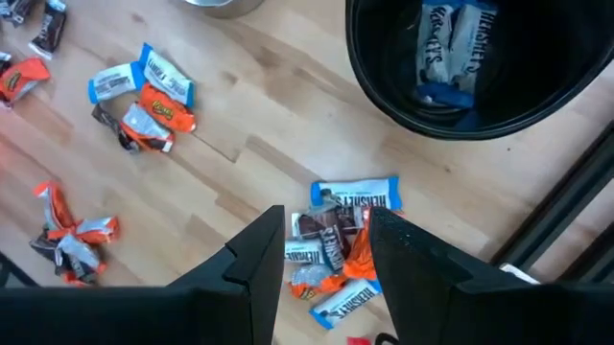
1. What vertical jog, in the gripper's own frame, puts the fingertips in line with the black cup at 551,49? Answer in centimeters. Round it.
6 up
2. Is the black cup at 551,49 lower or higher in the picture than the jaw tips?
higher
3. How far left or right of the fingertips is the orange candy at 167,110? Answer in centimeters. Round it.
17 left
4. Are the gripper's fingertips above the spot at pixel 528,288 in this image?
yes
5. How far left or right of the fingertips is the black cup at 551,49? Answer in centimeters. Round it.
18 right
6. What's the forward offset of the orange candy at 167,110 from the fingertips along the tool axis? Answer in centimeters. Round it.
27
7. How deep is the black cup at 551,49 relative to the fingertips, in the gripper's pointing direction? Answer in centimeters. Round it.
16
